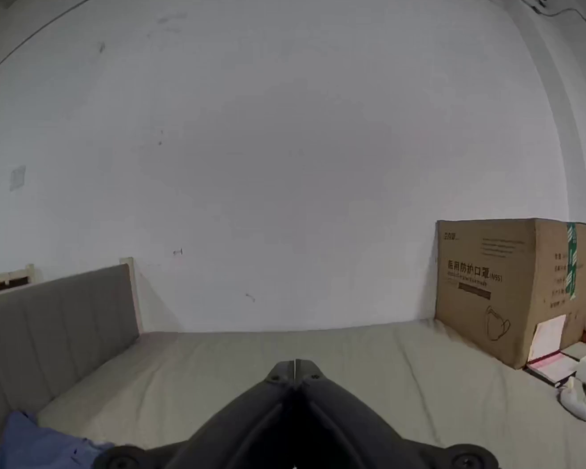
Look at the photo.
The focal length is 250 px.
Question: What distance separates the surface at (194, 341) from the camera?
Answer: 98.6 centimeters

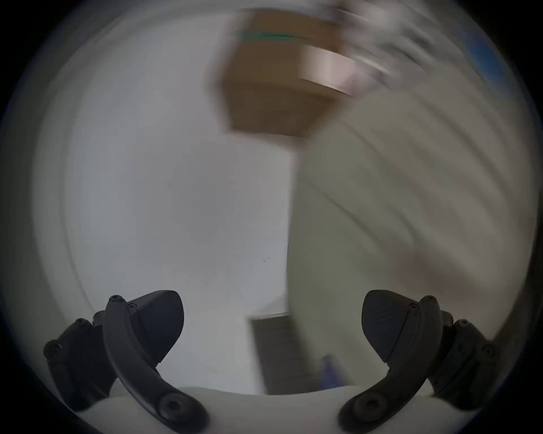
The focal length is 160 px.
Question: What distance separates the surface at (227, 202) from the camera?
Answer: 108.0 centimeters

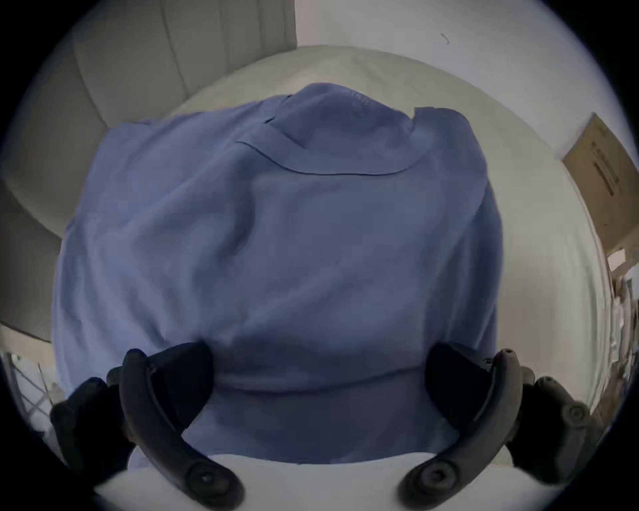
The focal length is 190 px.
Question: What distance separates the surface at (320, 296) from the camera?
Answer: 9.2 centimeters

